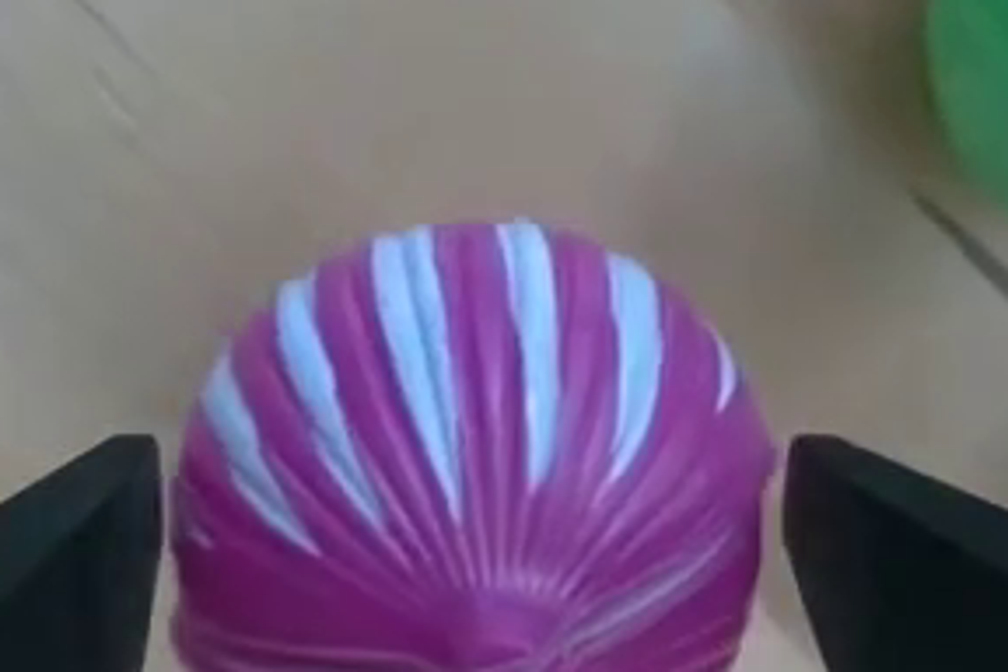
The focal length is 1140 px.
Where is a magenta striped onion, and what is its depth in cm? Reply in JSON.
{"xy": [477, 467], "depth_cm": 8.9}
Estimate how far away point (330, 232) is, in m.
0.133
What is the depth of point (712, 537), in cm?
9.6
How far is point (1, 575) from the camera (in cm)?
7.4
